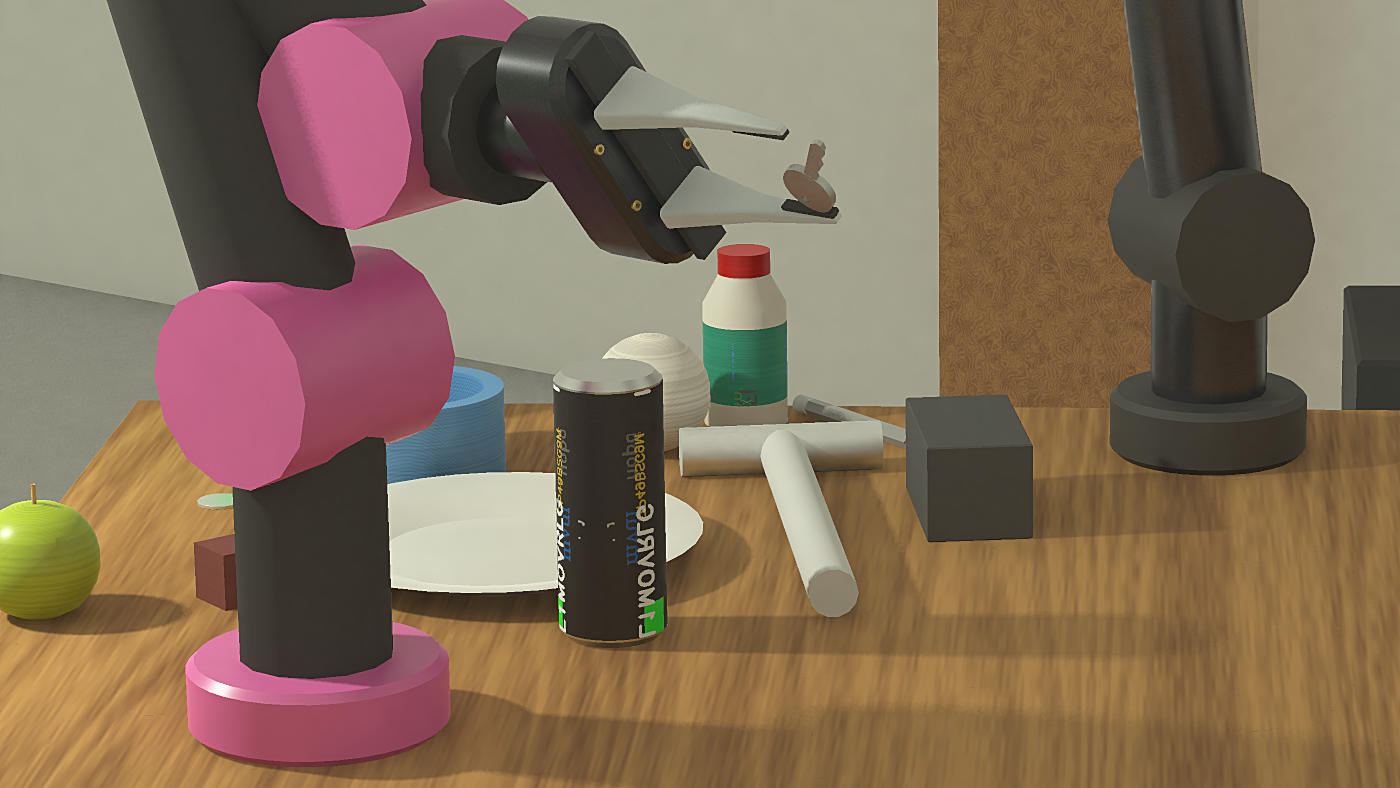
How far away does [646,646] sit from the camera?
229.6 cm

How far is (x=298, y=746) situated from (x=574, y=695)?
0.515 ft

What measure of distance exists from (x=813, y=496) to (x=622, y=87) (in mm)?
510

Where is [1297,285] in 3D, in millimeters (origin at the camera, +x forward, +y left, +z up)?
(2556, -324, 59)

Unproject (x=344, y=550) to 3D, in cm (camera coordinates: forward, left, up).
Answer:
(213.6, 16.1, -7.1)

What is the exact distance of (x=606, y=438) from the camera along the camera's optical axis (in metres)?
2.263

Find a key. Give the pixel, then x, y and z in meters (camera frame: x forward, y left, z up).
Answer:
(809, 180), at (1.940, -0.045, 0.088)

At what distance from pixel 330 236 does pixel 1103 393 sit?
344.8cm

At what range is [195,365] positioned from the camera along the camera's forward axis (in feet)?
6.949

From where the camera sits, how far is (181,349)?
212.1cm

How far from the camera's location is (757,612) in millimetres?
2345

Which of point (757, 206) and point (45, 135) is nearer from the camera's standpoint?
point (757, 206)

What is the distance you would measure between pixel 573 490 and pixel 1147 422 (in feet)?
1.390

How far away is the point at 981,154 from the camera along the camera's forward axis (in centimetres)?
545.2

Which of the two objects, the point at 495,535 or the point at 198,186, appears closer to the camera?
the point at 198,186

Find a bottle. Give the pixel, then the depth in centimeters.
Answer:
(745,340), 265.2 centimeters

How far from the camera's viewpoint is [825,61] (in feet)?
19.639

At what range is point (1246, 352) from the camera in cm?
257.2

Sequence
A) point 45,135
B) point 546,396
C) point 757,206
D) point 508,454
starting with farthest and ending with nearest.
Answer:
point 45,135 > point 546,396 > point 508,454 > point 757,206
